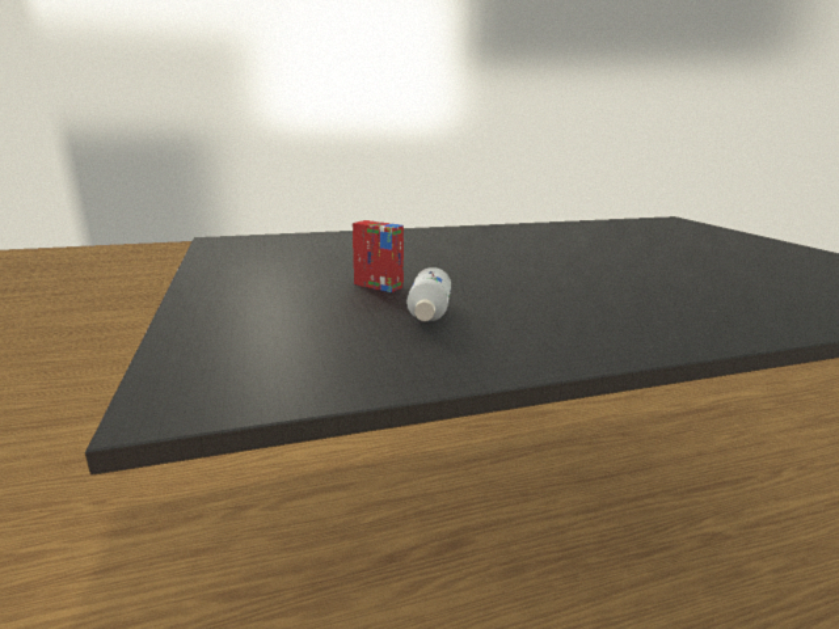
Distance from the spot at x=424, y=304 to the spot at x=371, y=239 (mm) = 238
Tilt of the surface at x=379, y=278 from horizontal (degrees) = 90
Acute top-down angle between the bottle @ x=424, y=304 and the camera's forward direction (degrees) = 7
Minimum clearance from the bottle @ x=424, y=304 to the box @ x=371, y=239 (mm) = 66
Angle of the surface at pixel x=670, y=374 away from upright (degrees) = 1
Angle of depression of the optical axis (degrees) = 21
